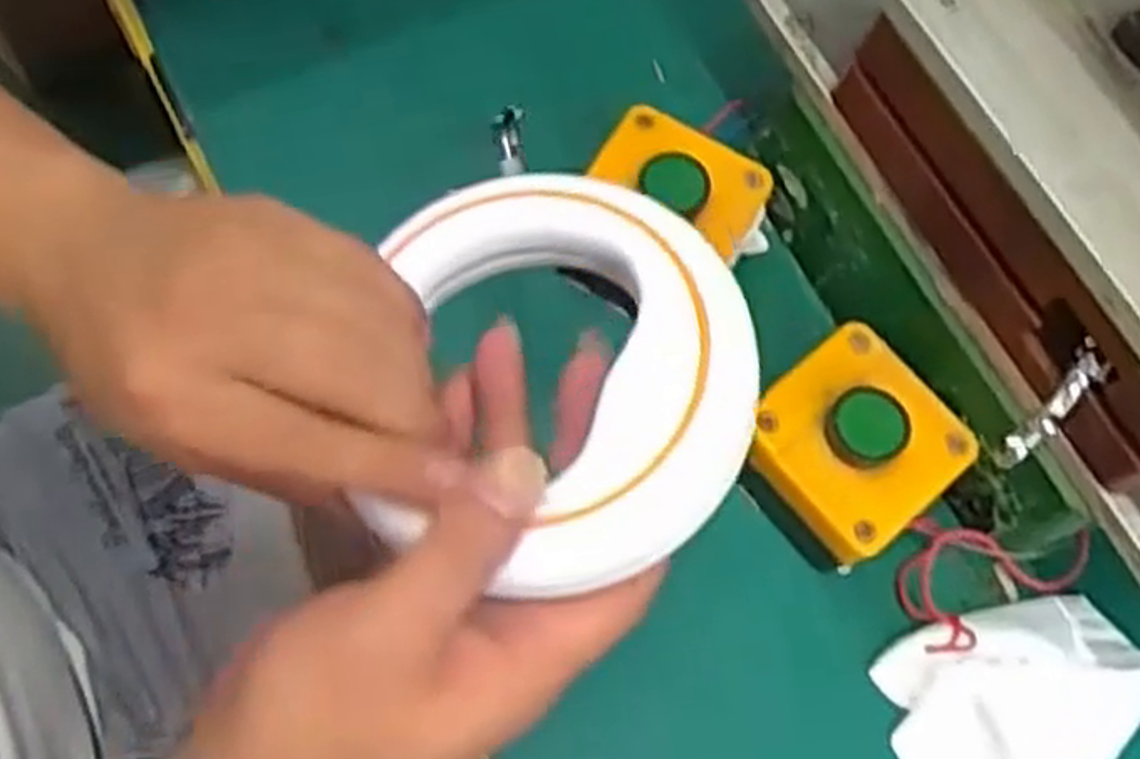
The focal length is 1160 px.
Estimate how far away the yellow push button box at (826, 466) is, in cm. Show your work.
Endpoints: (788, 370), (920, 517)
Physical size ≈ 7.6 cm
Apparent size = √((920 - 788)² + (517 - 370)²) = 198 px
Depth = focal length × physical size / apparent size = 1160 × 7.6 / 198 = 44.5 cm
